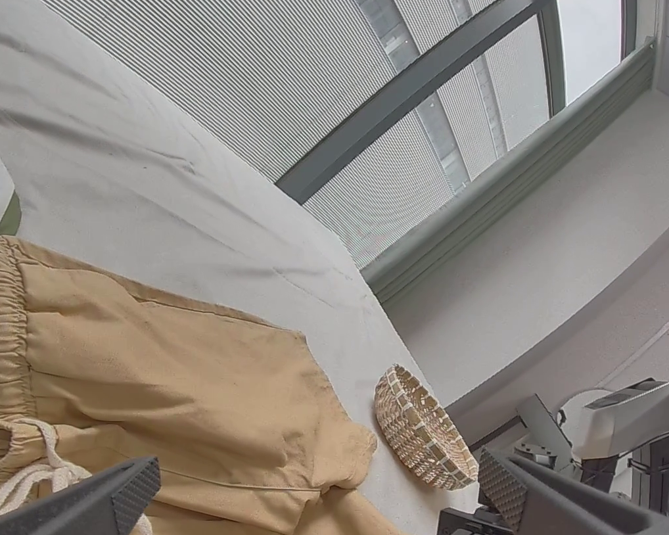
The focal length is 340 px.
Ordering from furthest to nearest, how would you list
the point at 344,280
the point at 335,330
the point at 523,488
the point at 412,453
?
the point at 344,280
the point at 335,330
the point at 412,453
the point at 523,488

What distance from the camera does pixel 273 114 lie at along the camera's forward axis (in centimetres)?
127.0

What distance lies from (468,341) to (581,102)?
171.0 centimetres

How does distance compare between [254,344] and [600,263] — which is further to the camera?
[600,263]

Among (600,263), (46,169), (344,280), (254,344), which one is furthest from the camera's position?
(600,263)

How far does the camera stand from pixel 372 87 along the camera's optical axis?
136.8 centimetres

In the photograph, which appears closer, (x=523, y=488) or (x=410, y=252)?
(x=523, y=488)

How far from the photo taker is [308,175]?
4.830 ft

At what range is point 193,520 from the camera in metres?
0.20

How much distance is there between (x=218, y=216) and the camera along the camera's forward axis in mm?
620

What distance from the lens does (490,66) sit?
1469 mm

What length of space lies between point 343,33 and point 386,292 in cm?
155.1

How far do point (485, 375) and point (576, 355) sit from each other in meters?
0.81

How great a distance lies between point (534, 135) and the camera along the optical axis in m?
1.89

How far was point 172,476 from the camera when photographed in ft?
0.64

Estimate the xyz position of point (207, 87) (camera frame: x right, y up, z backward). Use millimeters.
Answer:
(-436, 636, -1072)

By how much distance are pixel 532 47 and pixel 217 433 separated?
83.76 inches

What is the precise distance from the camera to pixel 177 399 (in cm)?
20.3

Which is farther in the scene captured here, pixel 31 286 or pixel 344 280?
pixel 344 280

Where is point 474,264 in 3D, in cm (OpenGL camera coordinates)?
(91.9, 2.6, -216.0)

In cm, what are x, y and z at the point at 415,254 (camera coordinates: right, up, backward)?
(50.5, 8.2, -210.6)

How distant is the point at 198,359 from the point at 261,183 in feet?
2.96

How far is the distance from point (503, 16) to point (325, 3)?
827 mm
